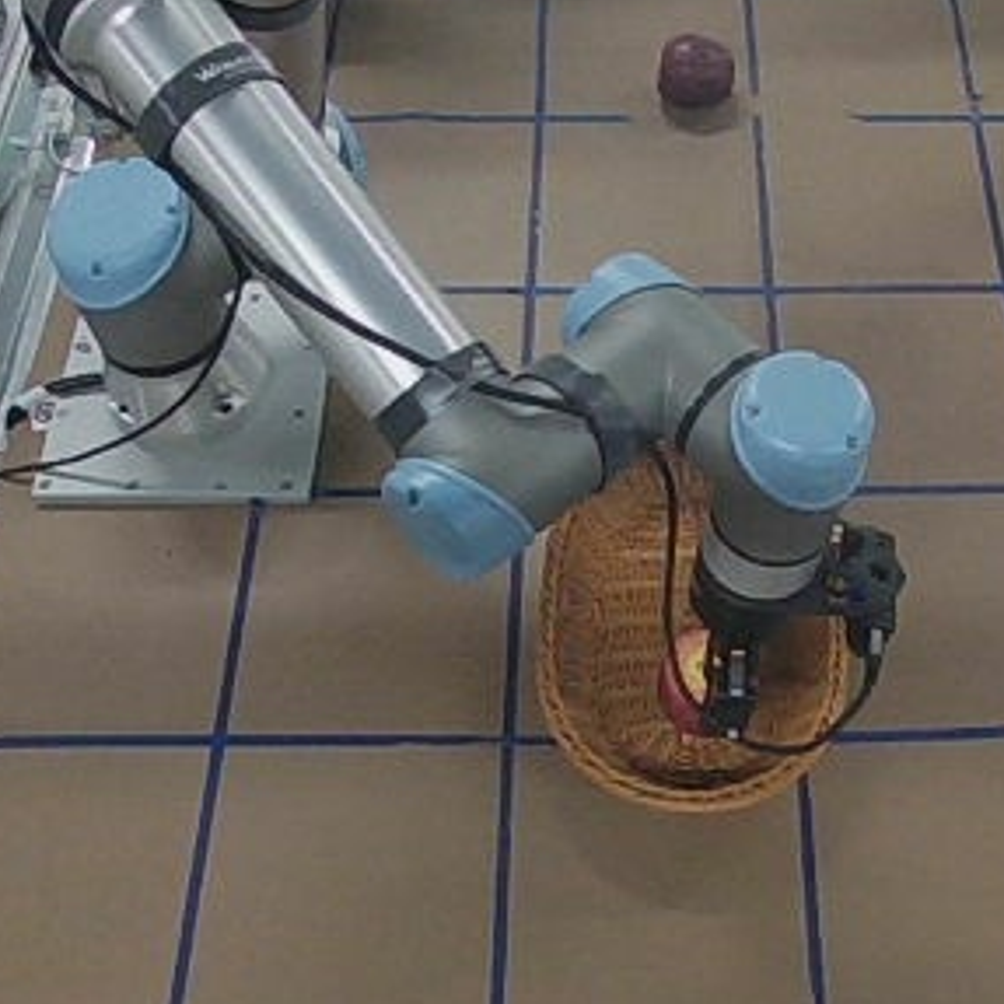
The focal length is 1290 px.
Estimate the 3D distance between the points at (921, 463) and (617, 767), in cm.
42.8
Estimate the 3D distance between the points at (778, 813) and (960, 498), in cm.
34.5
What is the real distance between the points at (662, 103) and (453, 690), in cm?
72.4
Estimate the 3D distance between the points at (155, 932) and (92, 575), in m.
0.331
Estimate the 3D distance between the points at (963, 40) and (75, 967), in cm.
130.0
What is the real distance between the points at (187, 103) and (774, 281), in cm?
73.5
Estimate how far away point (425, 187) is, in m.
1.373
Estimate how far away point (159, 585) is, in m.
1.134
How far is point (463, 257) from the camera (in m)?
1.326
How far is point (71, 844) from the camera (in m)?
1.020
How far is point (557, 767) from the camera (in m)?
1.049
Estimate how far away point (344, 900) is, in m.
0.998
